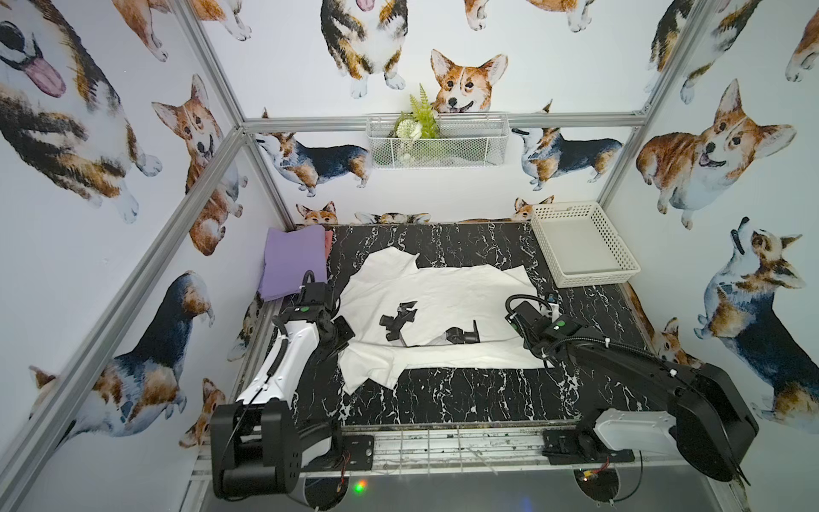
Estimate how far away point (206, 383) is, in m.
0.78
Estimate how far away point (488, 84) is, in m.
0.89
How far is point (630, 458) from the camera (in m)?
0.74
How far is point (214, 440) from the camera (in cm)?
40.4
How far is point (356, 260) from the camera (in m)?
1.14
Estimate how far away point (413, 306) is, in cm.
101.1
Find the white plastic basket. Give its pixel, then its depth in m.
(570, 232), 1.228 m
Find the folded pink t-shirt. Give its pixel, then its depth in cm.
(329, 234), 118.2 cm
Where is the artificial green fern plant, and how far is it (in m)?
(416, 134), 0.827 m
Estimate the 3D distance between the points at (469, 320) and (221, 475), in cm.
69.3
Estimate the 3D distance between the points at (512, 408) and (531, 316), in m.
0.30
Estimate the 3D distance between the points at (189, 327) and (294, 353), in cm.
38.5
